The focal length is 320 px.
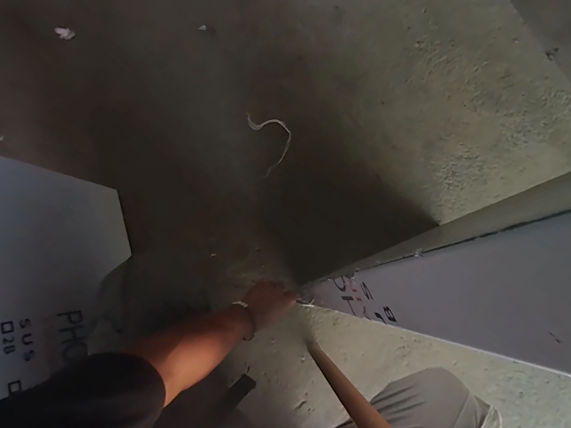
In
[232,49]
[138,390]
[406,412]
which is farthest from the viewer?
[232,49]

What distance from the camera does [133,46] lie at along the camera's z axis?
1039mm

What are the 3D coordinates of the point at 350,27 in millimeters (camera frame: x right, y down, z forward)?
(195, -552, 936)

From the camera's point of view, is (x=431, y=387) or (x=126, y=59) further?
(x=126, y=59)

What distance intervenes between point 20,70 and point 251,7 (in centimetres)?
62.8

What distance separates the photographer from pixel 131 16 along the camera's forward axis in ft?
3.353

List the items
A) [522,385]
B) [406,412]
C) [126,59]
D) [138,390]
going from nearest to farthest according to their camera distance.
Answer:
[138,390] → [406,412] → [522,385] → [126,59]

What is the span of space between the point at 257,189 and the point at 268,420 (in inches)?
20.54

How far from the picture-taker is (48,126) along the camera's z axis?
35.82 inches

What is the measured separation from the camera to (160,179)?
32.29 inches

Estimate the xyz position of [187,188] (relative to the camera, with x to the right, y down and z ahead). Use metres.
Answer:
(-0.251, -0.064, 0.825)

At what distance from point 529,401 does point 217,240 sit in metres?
0.802

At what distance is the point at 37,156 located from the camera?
36.37 inches

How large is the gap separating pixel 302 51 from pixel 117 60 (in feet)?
1.960

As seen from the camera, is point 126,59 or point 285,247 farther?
point 126,59

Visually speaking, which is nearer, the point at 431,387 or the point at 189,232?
the point at 431,387

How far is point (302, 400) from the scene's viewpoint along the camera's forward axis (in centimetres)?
70.7

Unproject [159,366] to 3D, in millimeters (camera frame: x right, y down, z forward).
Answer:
(-130, 157, 334)

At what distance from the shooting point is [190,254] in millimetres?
779

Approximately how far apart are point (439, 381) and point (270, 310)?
319 mm

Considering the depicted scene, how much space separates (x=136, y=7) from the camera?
1016mm

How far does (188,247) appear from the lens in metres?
0.785

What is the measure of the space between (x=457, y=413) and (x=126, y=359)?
44.3 centimetres
